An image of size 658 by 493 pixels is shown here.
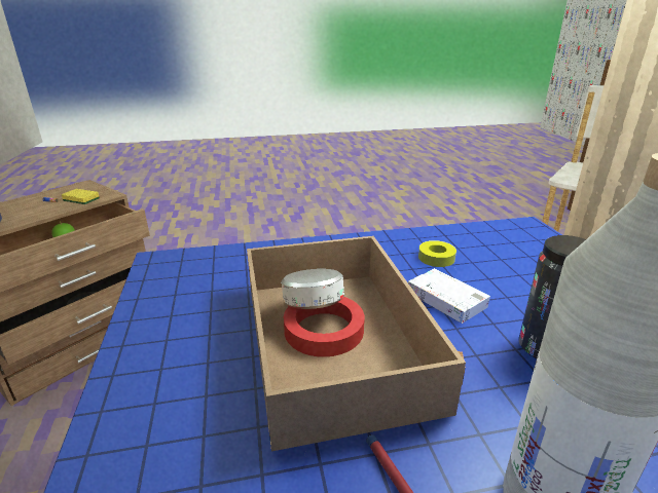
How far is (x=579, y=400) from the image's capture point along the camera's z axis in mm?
296

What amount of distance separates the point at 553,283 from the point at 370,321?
0.784 feet

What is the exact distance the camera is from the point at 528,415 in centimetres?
34.7

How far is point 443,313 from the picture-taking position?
0.643 metres

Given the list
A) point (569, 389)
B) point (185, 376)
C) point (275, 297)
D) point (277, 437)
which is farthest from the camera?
point (275, 297)

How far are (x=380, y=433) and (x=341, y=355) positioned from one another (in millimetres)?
122

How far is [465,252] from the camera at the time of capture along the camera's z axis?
813 millimetres

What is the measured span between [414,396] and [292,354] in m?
0.175

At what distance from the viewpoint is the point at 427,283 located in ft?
2.216

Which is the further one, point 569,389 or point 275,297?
point 275,297

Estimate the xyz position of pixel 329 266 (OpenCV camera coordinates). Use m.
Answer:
(0.001, 0.032, 0.704)

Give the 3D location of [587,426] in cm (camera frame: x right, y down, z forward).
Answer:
(17.5, 12.2, 29.8)

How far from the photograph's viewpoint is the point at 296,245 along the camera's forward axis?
2.213 feet

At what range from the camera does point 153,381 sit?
1.718 feet

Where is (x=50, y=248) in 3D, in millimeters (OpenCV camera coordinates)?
(-815, 5, 1291)

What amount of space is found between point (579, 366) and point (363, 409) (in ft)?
0.711

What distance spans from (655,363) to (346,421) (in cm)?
27.5

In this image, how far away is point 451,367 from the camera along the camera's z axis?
0.442 meters

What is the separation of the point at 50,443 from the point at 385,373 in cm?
136.6

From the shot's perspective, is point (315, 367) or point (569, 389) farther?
point (315, 367)

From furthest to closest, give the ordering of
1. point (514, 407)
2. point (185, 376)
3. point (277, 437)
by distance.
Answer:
point (185, 376) → point (514, 407) → point (277, 437)

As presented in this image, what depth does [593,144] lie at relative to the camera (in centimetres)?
90.5

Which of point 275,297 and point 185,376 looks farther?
point 275,297
